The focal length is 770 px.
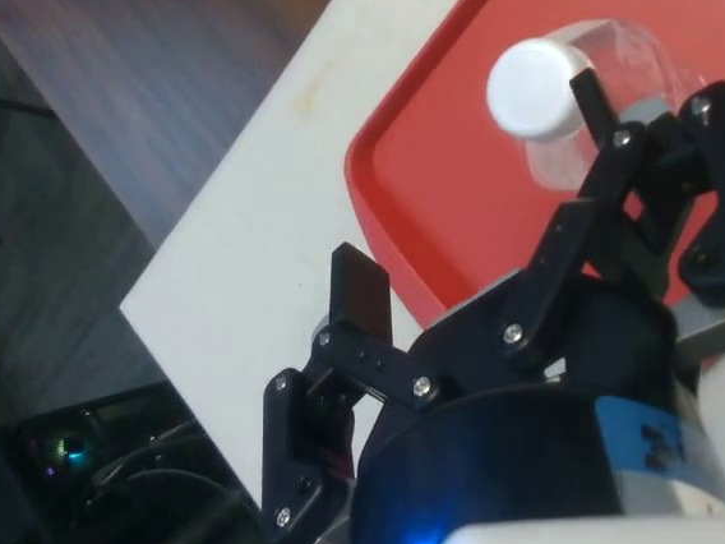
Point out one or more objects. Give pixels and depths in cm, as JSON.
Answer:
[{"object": "tray", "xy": [452, 184], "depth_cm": 51.9}]

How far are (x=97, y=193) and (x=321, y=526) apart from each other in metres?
1.851

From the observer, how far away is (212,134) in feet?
2.181

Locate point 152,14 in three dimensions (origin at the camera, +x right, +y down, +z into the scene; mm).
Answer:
(-183, -224, 690)

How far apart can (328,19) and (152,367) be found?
1423 mm

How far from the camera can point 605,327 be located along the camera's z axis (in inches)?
5.73

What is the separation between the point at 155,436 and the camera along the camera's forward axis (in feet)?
5.272

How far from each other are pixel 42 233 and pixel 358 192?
5.553 feet

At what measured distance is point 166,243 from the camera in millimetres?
666

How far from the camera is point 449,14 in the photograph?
49.5 cm

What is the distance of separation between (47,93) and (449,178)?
1.514 feet

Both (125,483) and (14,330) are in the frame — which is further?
(14,330)

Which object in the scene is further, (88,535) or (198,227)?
(88,535)

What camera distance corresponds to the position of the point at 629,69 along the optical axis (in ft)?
0.917

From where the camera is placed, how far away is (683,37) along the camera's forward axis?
437mm

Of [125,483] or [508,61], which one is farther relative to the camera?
[125,483]

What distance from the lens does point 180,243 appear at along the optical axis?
65.8 cm

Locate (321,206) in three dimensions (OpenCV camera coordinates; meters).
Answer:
(-0.031, -0.049, 0.579)
